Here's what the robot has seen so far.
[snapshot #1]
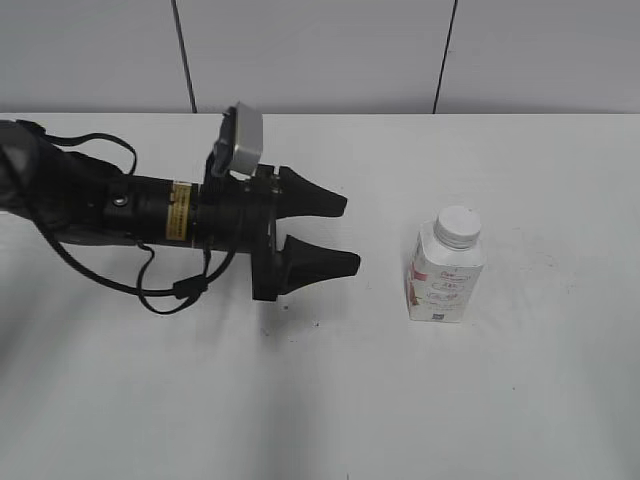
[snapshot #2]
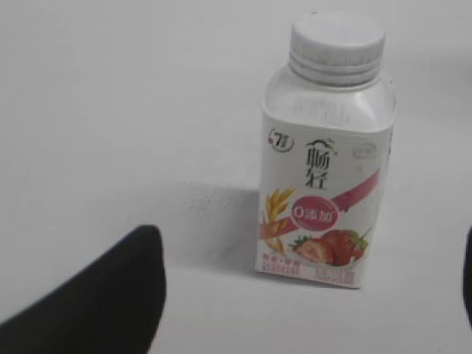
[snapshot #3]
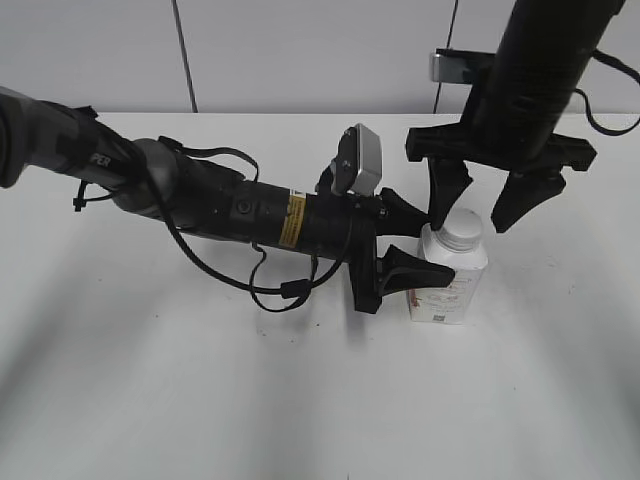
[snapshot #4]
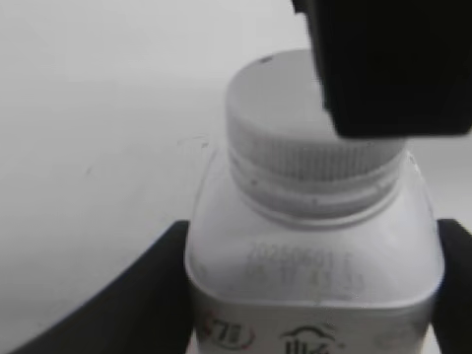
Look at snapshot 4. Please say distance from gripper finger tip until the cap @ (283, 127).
approximately 4.5 cm
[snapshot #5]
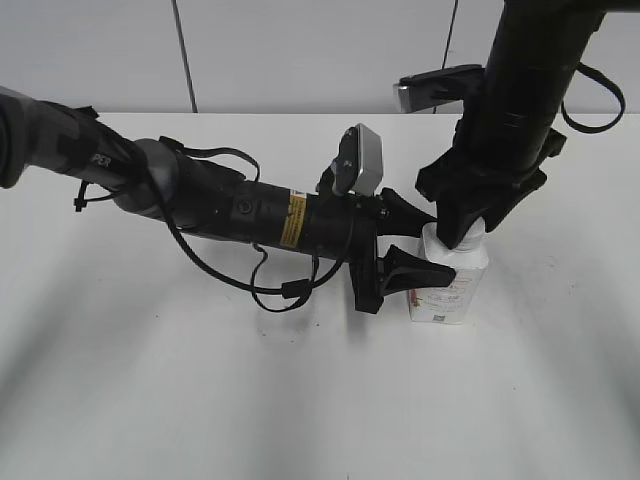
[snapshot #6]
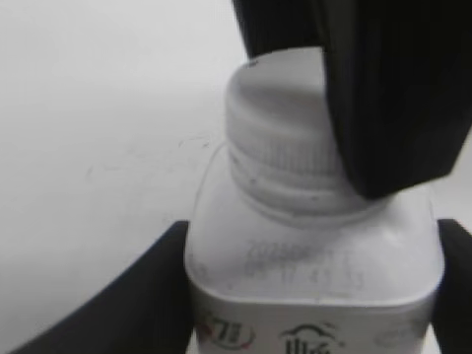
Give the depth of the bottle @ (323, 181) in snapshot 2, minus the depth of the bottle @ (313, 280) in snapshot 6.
11.3 cm
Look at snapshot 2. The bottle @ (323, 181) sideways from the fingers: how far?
right by 0.5 cm
